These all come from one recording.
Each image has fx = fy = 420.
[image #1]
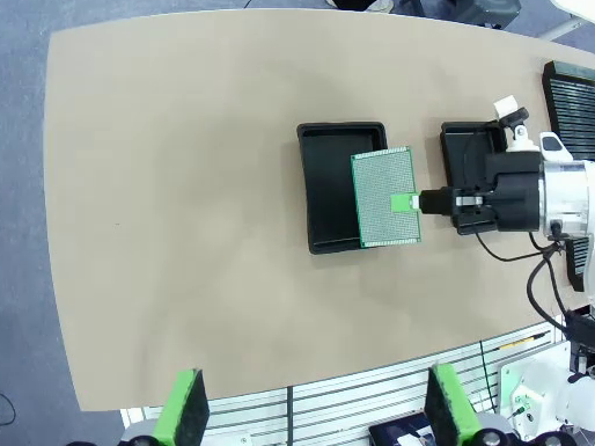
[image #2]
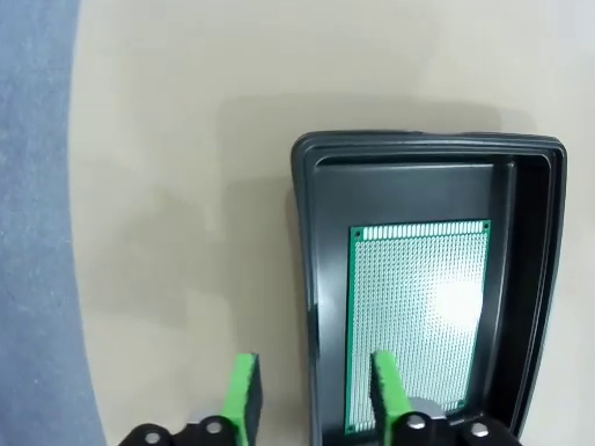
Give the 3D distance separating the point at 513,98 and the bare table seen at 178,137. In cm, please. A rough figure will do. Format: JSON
{"answer_cm": 17}

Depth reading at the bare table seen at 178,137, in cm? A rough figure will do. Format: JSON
{"answer_cm": 17}

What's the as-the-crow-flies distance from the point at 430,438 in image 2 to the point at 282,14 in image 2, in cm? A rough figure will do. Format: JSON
{"answer_cm": 17}

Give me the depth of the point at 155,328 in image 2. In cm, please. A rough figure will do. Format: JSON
{"answer_cm": 18}

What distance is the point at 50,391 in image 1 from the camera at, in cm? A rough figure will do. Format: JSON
{"answer_cm": 130}

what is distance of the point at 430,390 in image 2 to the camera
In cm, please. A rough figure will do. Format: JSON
{"answer_cm": 22}

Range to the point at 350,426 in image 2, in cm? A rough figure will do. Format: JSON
{"answer_cm": 21}

